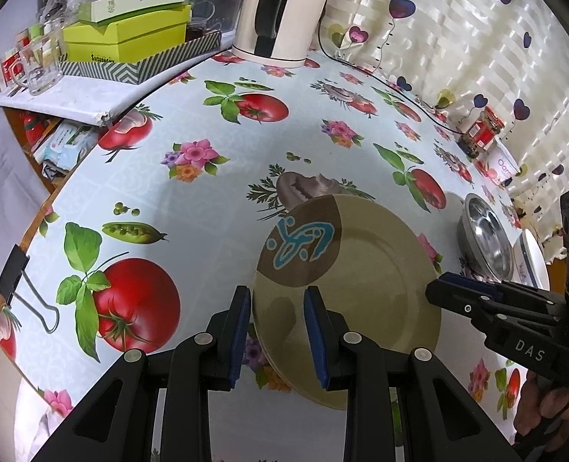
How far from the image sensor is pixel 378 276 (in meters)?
0.156

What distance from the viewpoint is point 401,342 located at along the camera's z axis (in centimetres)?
13.5

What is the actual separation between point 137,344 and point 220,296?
0.217 ft

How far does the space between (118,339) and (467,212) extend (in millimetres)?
347

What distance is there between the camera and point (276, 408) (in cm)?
12.0

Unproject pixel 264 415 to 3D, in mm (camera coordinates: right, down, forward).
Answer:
(-11, 116, 116)

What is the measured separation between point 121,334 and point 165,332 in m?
0.032

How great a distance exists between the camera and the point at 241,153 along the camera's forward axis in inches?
8.37

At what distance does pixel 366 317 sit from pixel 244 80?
0.327 meters

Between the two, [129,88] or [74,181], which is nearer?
[74,181]

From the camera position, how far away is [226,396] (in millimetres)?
117

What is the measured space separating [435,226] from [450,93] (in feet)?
1.569

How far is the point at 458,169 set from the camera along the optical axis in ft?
1.152

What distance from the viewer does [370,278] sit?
0.505 feet

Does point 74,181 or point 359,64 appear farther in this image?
point 359,64

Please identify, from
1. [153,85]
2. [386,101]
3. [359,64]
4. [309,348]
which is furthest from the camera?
[359,64]

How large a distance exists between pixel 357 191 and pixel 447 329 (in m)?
0.170

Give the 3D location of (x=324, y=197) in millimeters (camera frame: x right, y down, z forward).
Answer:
(27, -23, 161)

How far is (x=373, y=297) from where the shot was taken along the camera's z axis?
0.486 feet

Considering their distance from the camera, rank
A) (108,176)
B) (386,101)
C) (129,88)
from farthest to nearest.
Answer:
(386,101) > (129,88) > (108,176)

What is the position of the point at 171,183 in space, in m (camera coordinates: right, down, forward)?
(-0.094, -0.040, 0.178)

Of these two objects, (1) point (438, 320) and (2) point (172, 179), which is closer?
(1) point (438, 320)

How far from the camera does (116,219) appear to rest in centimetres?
15.1
